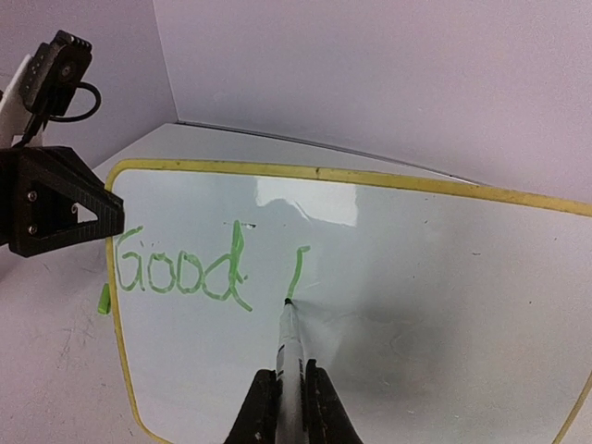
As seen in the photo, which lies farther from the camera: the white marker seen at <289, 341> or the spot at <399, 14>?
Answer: The spot at <399, 14>
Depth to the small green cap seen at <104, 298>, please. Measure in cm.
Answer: 33.5 centimetres
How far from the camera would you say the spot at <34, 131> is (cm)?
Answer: 16.3 centimetres
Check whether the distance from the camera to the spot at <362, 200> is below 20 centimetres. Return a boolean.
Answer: True
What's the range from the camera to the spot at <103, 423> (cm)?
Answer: 22.3 centimetres
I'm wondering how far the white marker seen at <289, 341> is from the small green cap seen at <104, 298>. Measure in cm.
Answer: 31.7 centimetres
